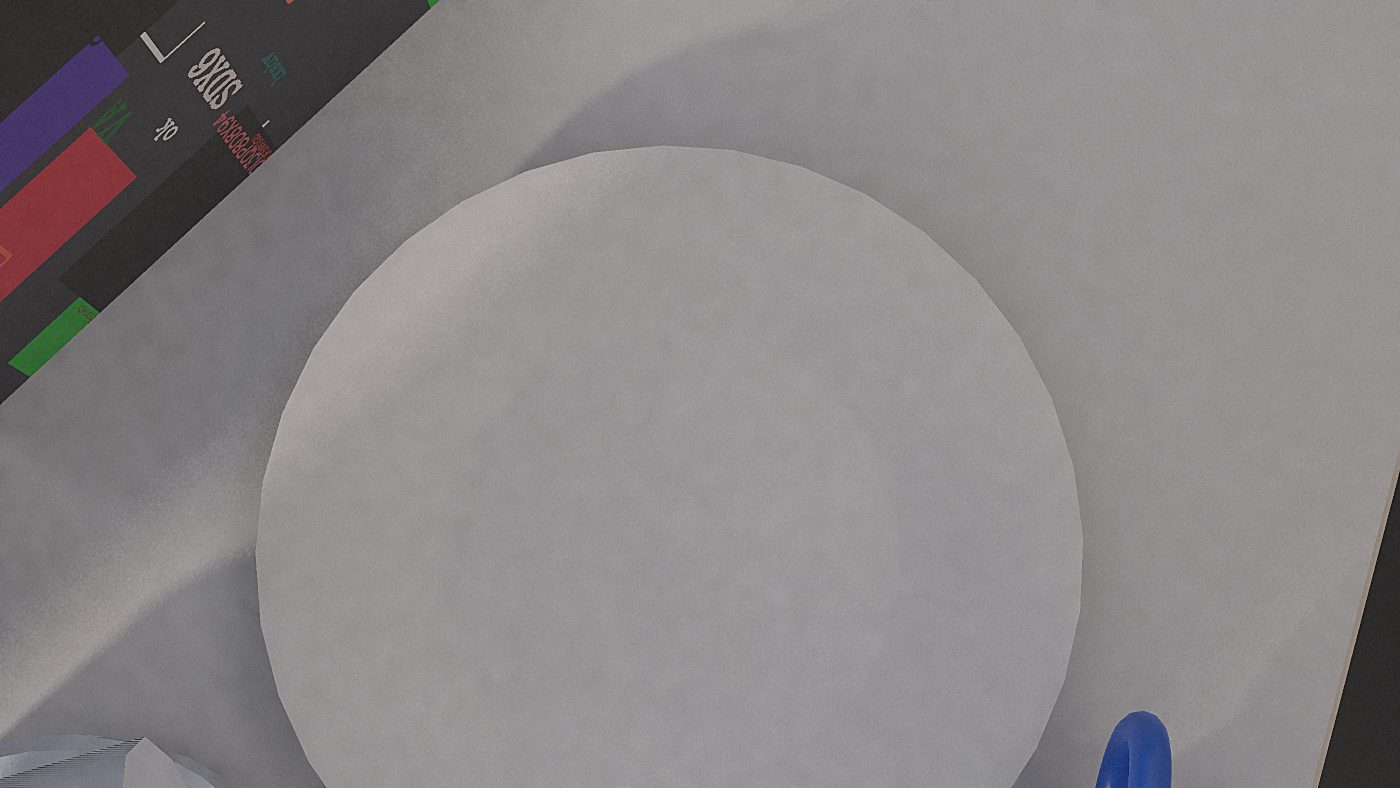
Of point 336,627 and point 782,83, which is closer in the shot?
point 336,627

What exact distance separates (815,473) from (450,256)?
0.373ft

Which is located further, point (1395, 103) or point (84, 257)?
point (1395, 103)

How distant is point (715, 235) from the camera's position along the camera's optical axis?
619 millimetres

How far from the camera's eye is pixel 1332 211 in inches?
24.91

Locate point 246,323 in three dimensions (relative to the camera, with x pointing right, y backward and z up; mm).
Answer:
(-124, -629, 19)

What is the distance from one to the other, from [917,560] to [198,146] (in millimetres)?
217

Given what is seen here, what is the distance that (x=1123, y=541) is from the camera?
61.7cm

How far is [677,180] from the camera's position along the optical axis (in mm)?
616

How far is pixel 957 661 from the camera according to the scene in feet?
1.97

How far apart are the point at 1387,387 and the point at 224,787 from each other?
327 mm

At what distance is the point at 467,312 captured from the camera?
616 mm

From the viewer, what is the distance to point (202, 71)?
0.56 meters

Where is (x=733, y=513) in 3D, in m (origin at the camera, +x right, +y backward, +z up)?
(0.009, -0.615, -0.032)

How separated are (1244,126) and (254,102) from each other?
27.0 cm

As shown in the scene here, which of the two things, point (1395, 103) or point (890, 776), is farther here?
point (1395, 103)

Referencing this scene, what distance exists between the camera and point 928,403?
2.011 feet
